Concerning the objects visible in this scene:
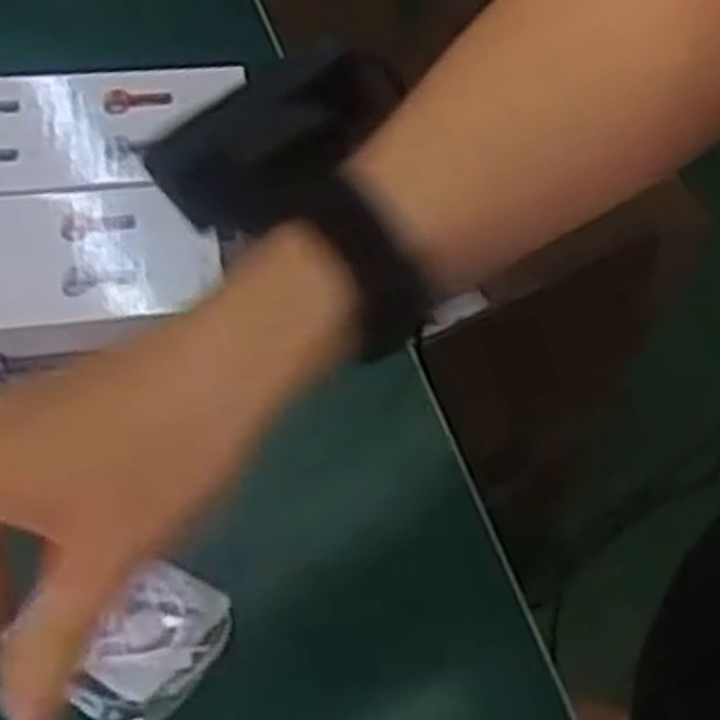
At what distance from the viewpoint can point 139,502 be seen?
0.327 meters

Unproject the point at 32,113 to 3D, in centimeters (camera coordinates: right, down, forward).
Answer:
(-15.4, -11.6, 55.3)

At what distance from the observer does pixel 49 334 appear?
19.99 inches

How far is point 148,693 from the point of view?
49.6 centimetres

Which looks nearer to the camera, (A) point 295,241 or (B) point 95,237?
(A) point 295,241

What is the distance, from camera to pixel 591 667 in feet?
3.897

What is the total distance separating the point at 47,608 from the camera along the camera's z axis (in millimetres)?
339

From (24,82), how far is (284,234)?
28.5cm

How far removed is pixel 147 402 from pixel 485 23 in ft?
0.485

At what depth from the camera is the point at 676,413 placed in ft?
3.441

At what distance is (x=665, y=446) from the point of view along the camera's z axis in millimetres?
1055

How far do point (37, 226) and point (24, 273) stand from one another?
0.084 feet

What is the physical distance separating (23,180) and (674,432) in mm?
689

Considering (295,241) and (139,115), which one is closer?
(295,241)

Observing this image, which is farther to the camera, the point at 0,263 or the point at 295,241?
the point at 0,263

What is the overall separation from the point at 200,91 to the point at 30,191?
0.321 ft

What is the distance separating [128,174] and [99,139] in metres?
0.024

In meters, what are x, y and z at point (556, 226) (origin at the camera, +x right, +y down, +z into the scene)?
(0.060, -0.041, 0.359)

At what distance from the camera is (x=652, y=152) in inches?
13.86

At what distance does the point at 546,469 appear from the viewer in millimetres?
1047

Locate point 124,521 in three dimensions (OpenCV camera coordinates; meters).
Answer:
(-0.063, 0.042, 0.330)
